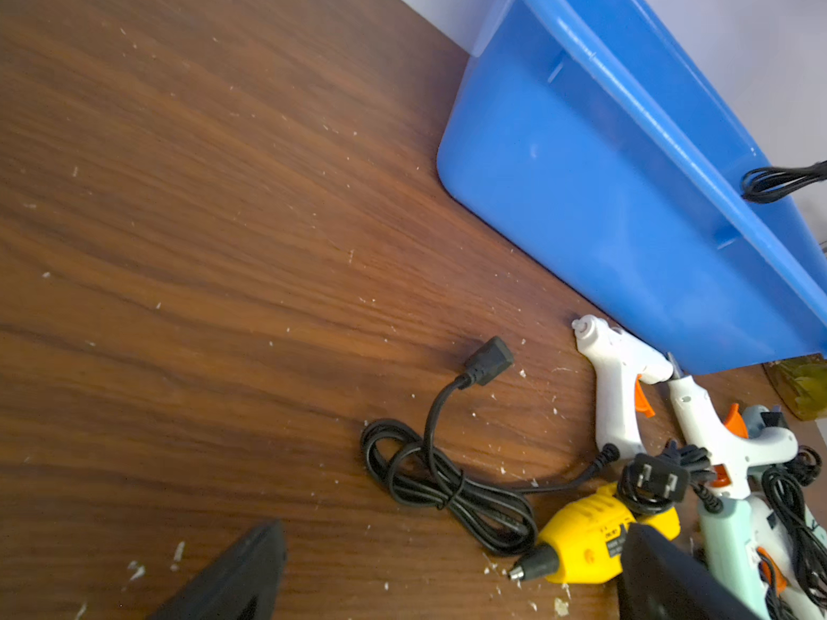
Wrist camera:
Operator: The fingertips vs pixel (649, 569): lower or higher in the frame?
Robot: higher
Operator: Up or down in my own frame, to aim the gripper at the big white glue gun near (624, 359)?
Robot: down
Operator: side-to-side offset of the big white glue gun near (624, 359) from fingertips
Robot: right 13.6cm
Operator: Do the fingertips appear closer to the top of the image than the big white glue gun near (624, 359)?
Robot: no
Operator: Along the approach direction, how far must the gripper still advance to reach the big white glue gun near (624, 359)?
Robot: 17.0cm
